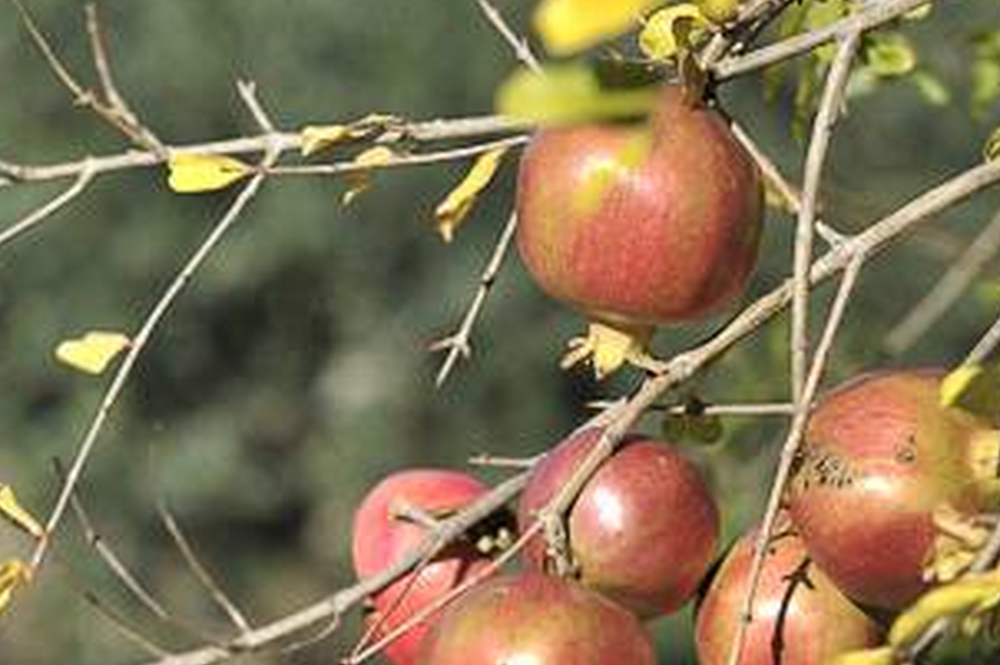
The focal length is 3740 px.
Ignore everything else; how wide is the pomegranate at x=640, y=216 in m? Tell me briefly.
About 0.07 m, judging by the image.
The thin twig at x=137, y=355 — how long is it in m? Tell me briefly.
around 0.16 m
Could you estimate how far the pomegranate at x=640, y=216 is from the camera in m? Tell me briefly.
About 1.14 m from the camera.
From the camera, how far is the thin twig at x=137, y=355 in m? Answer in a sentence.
It's 1.29 m away.
